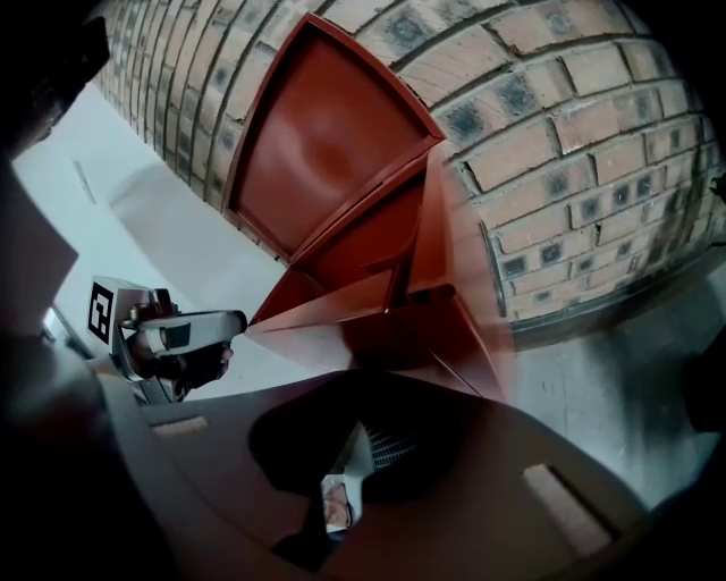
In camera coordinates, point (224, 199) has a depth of 0.297 meters.
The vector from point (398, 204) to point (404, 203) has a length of 0.007 meters.
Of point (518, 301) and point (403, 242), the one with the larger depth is point (518, 301).
